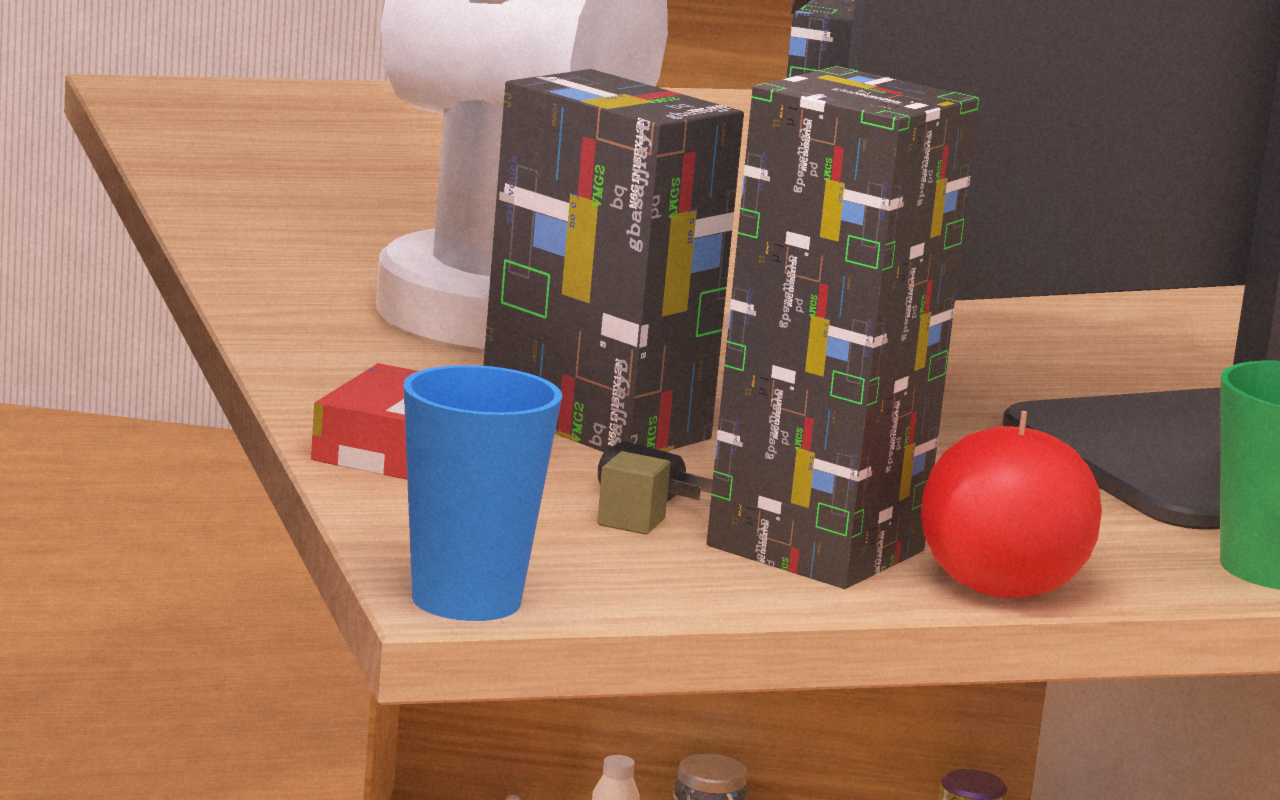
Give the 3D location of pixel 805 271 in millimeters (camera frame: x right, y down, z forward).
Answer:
(71, -55, 1398)

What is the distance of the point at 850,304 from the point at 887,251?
3.0cm

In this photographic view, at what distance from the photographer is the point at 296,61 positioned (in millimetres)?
4269

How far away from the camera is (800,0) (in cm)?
201.0

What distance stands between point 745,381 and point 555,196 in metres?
0.183

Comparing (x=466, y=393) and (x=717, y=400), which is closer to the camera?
(x=466, y=393)

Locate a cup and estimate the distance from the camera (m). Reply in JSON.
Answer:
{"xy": [475, 485], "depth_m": 1.322}

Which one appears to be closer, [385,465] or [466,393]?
[466,393]

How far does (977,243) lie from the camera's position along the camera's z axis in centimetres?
152.6

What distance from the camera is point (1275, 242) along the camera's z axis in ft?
5.185

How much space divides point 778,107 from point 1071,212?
0.711ft

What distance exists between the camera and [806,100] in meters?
1.380

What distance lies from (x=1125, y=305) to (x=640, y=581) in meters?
0.594

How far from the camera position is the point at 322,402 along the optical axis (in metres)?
1.511

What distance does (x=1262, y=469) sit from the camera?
1452mm

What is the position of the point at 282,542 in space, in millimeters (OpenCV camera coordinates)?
(-443, 177, 4032)

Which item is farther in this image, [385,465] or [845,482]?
[385,465]

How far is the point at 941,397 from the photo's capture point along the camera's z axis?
1452mm
